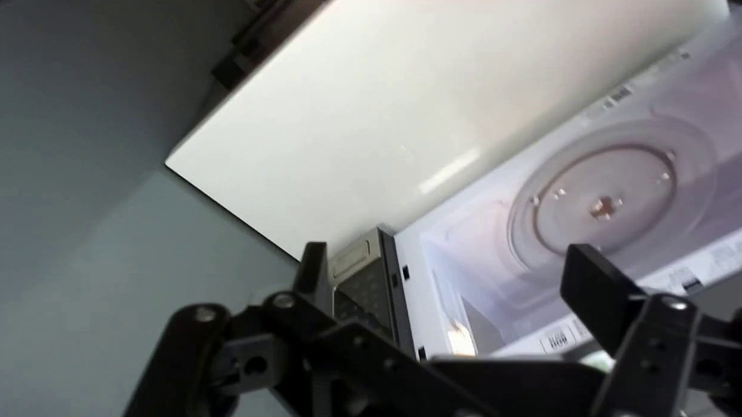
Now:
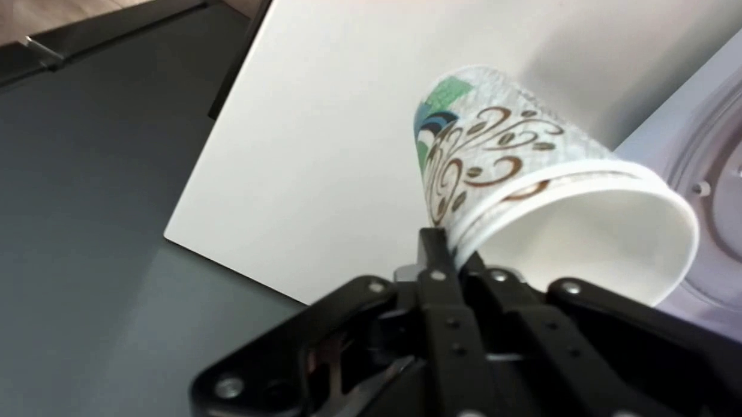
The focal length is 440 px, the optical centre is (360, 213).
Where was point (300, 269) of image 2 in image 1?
[269, 209]
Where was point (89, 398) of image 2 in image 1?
[125, 274]
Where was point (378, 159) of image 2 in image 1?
[350, 142]
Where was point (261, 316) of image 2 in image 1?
[233, 239]
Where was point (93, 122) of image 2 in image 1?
[97, 51]
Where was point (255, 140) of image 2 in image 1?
[266, 108]
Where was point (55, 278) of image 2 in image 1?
[90, 182]
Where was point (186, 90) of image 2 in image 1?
[165, 34]
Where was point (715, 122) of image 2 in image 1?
[549, 165]
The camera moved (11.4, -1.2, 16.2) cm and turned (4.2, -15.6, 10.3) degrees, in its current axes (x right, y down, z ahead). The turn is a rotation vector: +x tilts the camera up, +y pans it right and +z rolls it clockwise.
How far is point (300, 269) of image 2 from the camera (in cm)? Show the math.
Match in image 1: (269, 209)
Lens distortion: small
Without the rotation = (269, 209) rotated by (-4.2, 15.6, -10.3) degrees = (393, 247)
Disparity in x = 393 − 300 = 93 px
Pixels from centre = 393 − 360 = 33 px
Depth = (focal length × move right − pixels from centre × move ahead) / disparity = (440 × 11.4 − 33 × 16.2) / 93 = (5016 − 534.6) / 93 = 4481.4 / 93 = 48.2 cm
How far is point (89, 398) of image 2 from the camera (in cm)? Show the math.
Match in image 1: (125, 274)
Lens distortion: small
Without the rotation = (125, 274) rotated by (-4.2, 15.6, -10.3) degrees = (275, 328)
Disparity in x = 275 − 89 = 186 px
Pixels from centre = 275 − 360 = -85 px
Depth = (focal length × move right − pixels from centre × move ahead) / disparity = (440 × 11.4 − (-85) × 16.2) / 186 = (5016 − (-1377)) / 186 = 6393 / 186 = 34.4 cm
